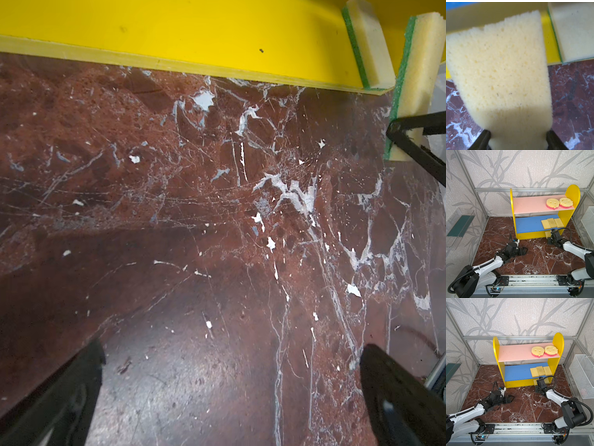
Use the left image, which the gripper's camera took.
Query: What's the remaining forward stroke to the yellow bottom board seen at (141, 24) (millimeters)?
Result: 147
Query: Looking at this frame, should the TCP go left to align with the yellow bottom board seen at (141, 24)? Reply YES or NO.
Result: YES
